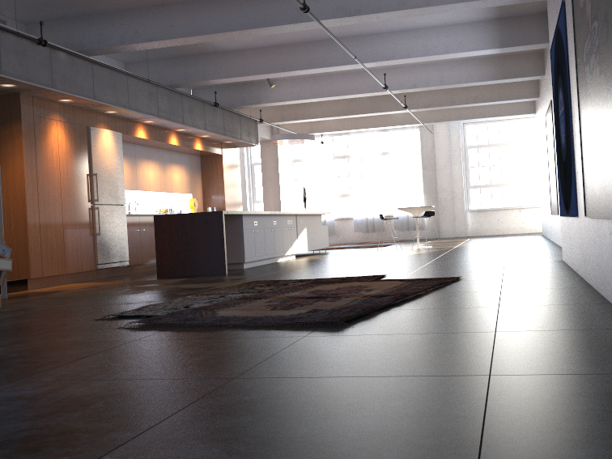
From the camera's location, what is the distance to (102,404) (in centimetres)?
286

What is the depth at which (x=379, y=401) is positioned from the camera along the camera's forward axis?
101 inches

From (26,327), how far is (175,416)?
138 inches

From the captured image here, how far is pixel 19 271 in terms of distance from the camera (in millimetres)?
10110

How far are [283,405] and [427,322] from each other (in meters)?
2.02

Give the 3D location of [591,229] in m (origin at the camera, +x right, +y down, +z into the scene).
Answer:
(2.32, 0.00, 5.71)

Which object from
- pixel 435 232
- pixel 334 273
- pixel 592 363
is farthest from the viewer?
pixel 435 232

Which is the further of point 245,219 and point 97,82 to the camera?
point 245,219

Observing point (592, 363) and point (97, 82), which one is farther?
point (97, 82)

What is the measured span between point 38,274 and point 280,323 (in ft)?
21.6

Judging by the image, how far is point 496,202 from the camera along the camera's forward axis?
76.4ft

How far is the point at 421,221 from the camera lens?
23519mm

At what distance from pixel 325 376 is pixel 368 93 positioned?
13.1 m

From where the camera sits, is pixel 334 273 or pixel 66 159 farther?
pixel 66 159

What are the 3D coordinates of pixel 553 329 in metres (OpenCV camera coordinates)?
(1.36, 0.55, 3.88)

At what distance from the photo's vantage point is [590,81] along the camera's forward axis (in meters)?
5.05

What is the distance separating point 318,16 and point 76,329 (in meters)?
6.11

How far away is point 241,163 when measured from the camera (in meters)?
25.2

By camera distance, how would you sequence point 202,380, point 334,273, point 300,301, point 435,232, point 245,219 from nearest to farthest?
point 202,380 < point 300,301 < point 334,273 < point 245,219 < point 435,232

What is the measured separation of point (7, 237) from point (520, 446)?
31.0ft

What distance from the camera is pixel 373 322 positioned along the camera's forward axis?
15.2ft

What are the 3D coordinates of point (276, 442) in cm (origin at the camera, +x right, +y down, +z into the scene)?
(-9, 64, 218)

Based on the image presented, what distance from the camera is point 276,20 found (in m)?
10.0
